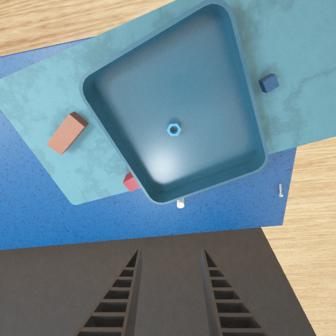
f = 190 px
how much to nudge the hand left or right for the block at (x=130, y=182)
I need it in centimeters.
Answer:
8.8 centimeters to the left
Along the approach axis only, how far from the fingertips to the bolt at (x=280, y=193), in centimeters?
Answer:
around 29.4 centimeters
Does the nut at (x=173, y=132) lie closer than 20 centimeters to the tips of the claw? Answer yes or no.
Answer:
no
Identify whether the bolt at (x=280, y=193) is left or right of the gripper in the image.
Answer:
right
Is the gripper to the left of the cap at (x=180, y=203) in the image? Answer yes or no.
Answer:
yes
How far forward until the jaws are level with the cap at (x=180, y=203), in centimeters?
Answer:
around 28.3 centimeters
